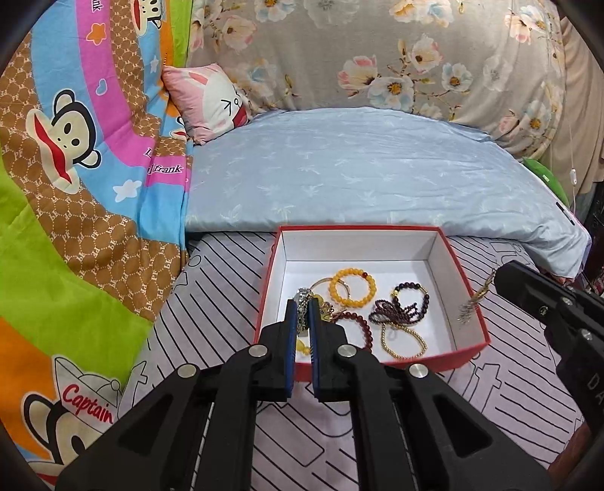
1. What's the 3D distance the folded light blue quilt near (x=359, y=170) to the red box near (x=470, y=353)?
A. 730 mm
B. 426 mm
B. 426 mm
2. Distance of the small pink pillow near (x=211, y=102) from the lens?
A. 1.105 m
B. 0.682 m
B. 0.682 m
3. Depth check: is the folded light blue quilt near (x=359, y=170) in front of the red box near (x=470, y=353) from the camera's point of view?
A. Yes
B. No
B. No
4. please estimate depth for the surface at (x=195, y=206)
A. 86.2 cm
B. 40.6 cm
B. 40.6 cm
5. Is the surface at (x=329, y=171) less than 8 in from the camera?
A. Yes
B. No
B. No
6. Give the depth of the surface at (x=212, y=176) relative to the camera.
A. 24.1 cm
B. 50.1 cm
B. 50.1 cm
